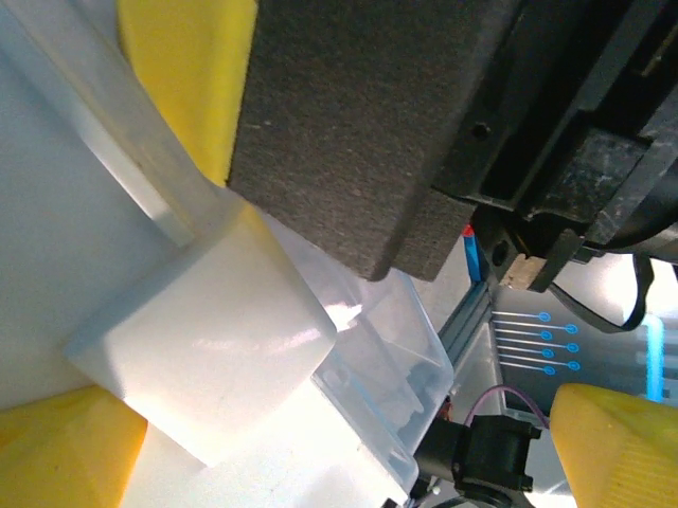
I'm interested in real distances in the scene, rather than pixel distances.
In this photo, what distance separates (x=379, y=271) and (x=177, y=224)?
0.04 meters

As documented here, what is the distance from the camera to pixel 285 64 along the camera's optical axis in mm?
57

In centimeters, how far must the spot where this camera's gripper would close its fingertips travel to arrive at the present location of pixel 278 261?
3.7

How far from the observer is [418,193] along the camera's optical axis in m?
0.07

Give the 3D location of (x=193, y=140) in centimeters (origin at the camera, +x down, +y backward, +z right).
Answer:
(-1.8, -6.7, -2.4)

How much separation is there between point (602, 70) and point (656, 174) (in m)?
0.02

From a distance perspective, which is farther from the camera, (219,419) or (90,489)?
(219,419)

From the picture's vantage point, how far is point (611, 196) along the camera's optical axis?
7.1 centimetres

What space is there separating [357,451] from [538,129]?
124mm

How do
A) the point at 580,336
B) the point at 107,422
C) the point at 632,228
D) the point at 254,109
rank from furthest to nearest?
the point at 580,336 → the point at 632,228 → the point at 107,422 → the point at 254,109

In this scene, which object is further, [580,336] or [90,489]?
[580,336]

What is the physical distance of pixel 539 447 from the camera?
398 mm

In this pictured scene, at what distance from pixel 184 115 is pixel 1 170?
0.03m

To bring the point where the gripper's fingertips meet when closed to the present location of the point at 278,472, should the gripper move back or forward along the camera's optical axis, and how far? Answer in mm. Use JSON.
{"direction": "forward", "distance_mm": 36}

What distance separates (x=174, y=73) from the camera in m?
0.06

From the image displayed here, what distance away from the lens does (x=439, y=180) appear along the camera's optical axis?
75 mm

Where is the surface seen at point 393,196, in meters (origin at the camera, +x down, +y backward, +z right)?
(-0.009, -0.067, 0.009)

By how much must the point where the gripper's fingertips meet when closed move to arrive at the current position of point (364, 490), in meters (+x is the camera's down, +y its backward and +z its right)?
(0.057, -0.064, 0.009)

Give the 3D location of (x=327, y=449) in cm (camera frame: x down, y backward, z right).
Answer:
(6.6, -13.9, -0.4)

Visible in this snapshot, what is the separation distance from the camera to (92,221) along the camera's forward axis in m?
0.08

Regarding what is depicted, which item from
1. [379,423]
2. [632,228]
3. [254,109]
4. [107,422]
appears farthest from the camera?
[379,423]

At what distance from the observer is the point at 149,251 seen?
89 millimetres

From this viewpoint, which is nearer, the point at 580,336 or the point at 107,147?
the point at 107,147

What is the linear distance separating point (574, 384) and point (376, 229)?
0.187 feet

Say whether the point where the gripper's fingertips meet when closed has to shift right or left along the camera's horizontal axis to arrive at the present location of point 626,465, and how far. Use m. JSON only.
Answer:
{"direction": "right", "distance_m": 0.048}

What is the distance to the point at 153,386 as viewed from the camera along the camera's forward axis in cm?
8.7
